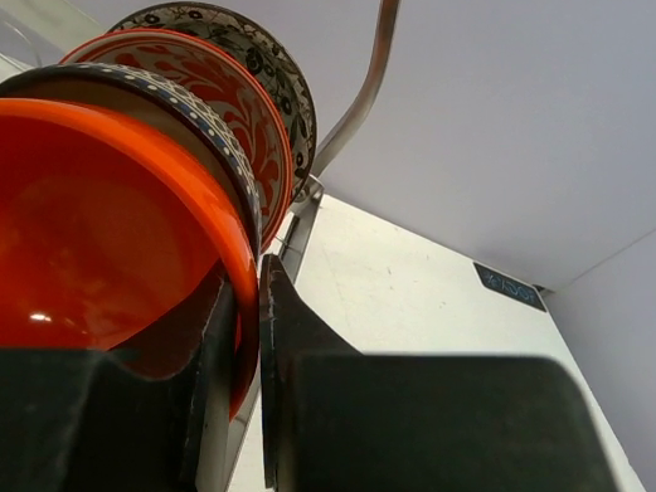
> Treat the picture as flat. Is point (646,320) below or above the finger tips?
Below
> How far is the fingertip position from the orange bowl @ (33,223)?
Roughly 7.8 centimetres
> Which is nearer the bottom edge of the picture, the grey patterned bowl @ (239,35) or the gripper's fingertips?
The gripper's fingertips
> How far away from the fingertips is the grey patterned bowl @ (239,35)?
Roughly 11.3 centimetres
